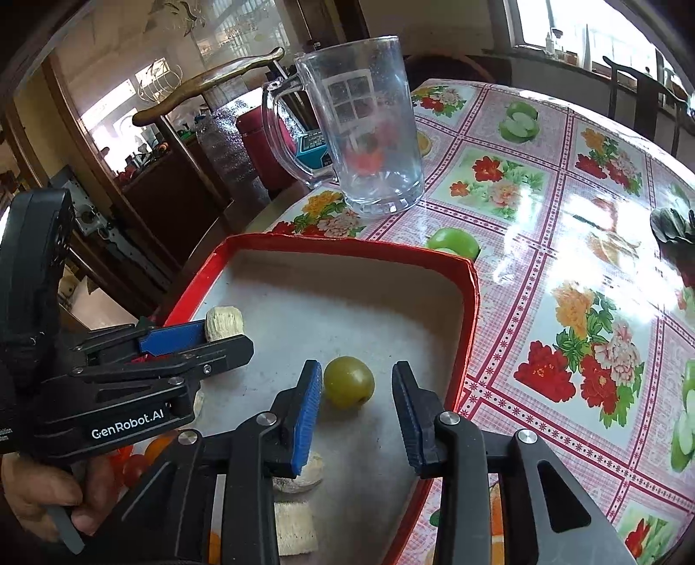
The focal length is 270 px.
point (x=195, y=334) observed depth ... 7 in
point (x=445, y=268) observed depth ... 6 in
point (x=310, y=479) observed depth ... 4 in
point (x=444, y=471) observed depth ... 2 in
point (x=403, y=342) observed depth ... 6 in
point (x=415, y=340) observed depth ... 6 in
